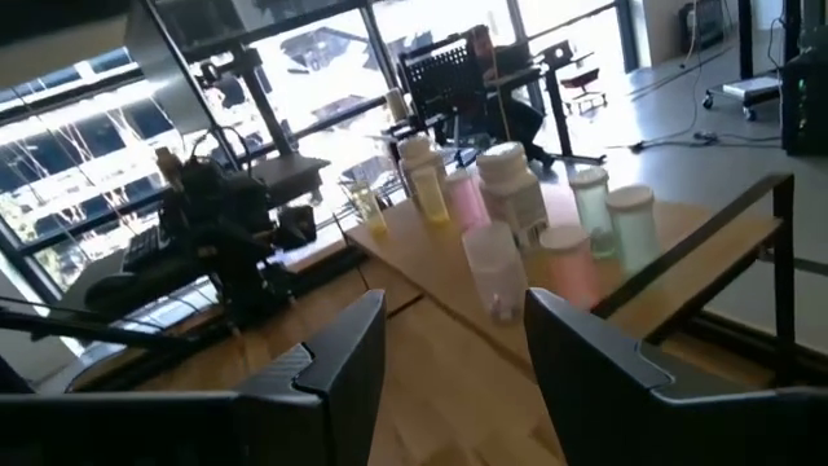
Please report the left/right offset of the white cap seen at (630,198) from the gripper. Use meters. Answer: 0.111 m to the right
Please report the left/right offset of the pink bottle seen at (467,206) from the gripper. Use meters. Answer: 0.042 m to the right
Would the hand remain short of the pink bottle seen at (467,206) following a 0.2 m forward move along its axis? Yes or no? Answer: Yes
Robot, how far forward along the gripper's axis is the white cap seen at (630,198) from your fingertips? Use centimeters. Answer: 13.9 cm
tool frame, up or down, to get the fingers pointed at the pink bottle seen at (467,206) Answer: Down
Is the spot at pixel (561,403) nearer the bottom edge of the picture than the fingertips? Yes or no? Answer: Yes
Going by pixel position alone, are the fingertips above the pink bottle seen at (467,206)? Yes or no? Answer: No
